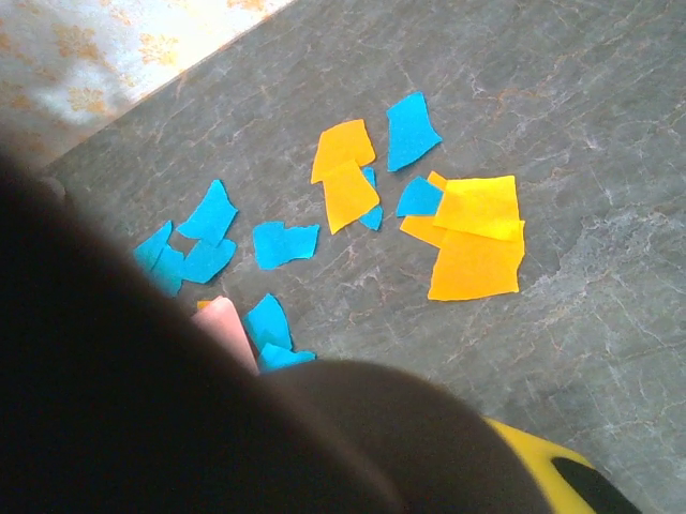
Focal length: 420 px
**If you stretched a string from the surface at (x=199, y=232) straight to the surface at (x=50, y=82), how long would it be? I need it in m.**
0.337 m

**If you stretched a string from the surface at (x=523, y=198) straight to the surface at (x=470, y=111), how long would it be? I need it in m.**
0.092 m

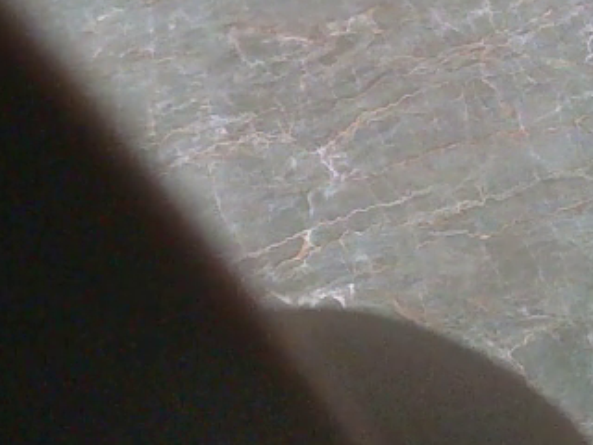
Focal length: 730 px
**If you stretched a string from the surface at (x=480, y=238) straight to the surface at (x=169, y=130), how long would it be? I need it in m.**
0.162 m

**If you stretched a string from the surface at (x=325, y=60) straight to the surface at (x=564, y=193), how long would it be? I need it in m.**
0.139 m

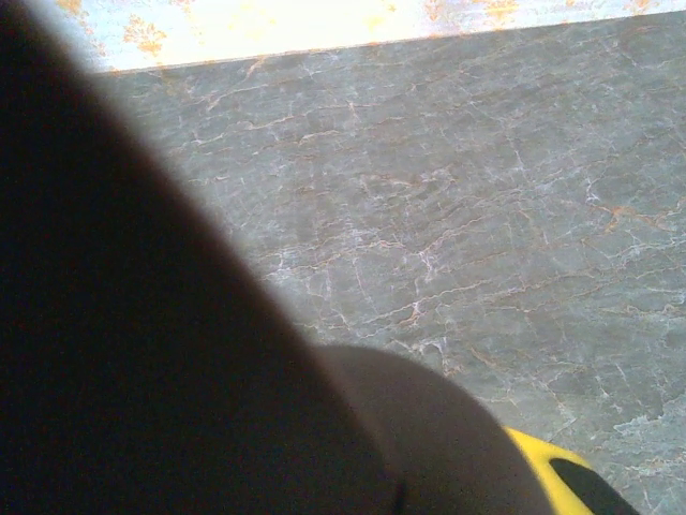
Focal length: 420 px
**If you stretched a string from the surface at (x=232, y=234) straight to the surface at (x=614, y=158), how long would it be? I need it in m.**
0.333 m

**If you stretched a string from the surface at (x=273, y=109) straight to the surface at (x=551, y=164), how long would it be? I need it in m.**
0.286 m

